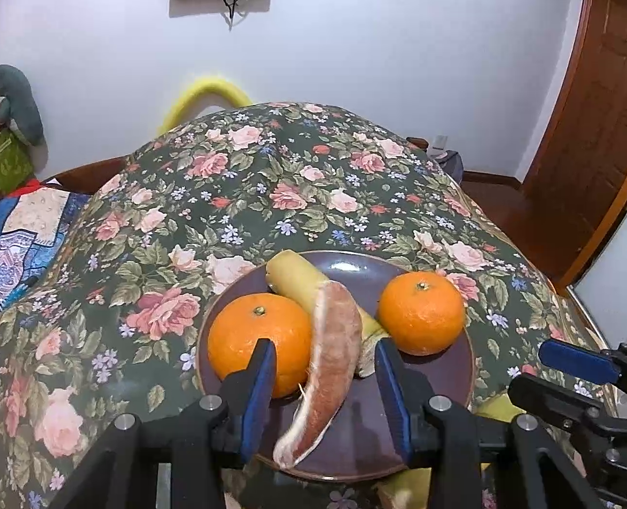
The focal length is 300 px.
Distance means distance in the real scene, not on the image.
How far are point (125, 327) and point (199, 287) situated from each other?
7.5cm

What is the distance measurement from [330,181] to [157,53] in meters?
1.124

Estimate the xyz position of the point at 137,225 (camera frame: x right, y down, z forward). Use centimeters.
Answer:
(-22.2, -3.9, 32.9)

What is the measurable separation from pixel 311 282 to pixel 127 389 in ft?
0.495

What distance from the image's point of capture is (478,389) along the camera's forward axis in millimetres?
180

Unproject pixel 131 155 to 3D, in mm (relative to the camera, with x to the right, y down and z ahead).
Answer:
(-434, -240, 588)

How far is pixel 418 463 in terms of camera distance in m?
0.060

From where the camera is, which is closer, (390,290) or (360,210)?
(390,290)

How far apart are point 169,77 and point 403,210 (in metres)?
1.199

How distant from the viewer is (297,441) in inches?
4.84

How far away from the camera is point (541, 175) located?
162.1cm

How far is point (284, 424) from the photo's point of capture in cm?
15.7

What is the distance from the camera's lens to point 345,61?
1.156 metres

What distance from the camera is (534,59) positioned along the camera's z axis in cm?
119.6

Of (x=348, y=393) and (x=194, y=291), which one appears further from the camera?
(x=194, y=291)

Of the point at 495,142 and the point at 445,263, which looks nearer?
the point at 445,263

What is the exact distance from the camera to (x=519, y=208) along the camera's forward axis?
1.715m

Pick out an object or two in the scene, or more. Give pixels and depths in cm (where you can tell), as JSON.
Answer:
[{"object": "dark purple plate", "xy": [428, 370]}, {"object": "pink pomelo segment", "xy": [326, 370], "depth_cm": 14.3}, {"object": "wooden door", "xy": [607, 119]}]
